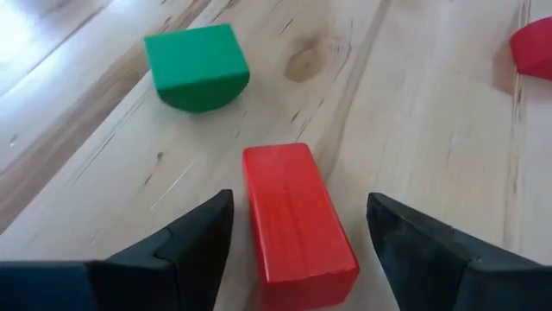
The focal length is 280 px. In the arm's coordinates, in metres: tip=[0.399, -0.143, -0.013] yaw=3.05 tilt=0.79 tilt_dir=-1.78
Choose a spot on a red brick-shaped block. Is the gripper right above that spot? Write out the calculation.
Red brick-shaped block: pixel (297, 219)
Going straight down, the gripper lands at: (303, 207)
Gap right in the image ≈ -0.007 m
Gap up in the image ≈ -0.010 m
Image right, in the arm's axes = (cos(yaw), sin(yaw)) = (cos(3.05), sin(3.05)) = (-0.996, 0.091)
Image up, in the arm's axes = (-sin(yaw), cos(yaw)) = (-0.091, -0.996)
Move = gap right × image right + gap up × image up = -0.007 × (-0.996, 0.091) + (-0.010) × (-0.091, -0.996) = (0.008, 0.009) m
Goal = tip + move = (0.399, -0.143) + (0.008, 0.009) = (0.407, -0.134) m
Length of the move = √(0.008² + 0.009²) = 0.012 m
Lined up (within 0.02 m)? 0.012 < 0.02, so yes
